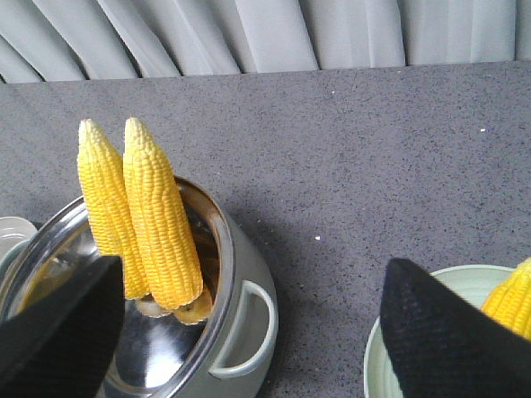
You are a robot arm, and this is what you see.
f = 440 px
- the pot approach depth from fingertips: 0.227 metres
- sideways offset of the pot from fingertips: 0.079 metres left
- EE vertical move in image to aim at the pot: down
